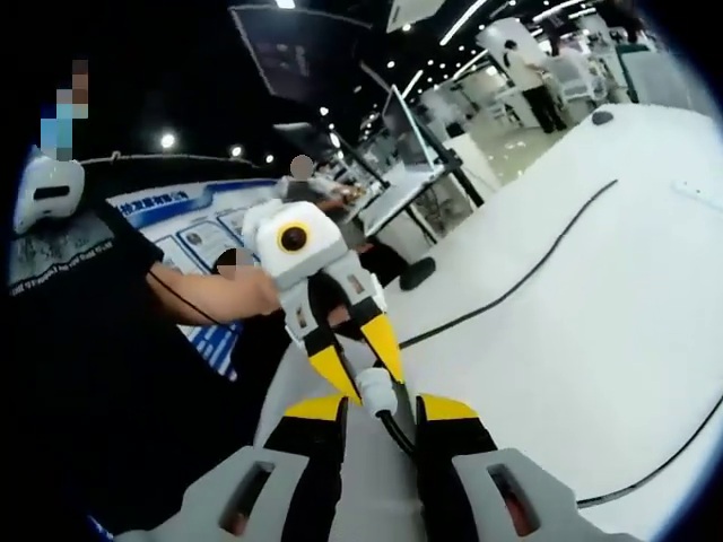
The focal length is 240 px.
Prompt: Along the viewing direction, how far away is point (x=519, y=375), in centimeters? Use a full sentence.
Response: The distance between the lens and point (x=519, y=375) is 21.7 cm.

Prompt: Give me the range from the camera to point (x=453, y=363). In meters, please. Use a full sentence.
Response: Along the camera's viewing axis, point (x=453, y=363) is 0.304 m out.

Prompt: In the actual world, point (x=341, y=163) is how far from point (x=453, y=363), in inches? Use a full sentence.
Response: The estimated distance from point (x=453, y=363) to point (x=341, y=163) is 174.0 in.

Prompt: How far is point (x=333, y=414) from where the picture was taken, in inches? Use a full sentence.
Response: The camera sees point (x=333, y=414) at a depth of 3.3 in.

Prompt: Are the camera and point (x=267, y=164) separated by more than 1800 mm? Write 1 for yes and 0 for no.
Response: 1

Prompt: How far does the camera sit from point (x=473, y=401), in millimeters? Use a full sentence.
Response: The z-distance from the camera to point (x=473, y=401) is 237 mm.

